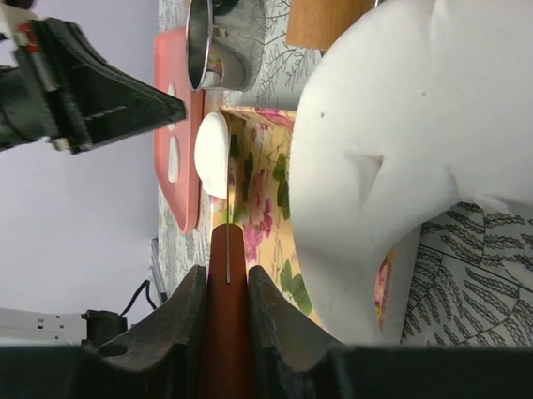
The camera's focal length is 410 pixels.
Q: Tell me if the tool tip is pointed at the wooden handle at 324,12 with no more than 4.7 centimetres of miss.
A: no
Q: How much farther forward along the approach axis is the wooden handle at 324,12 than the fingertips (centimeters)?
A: 6.2 centimetres
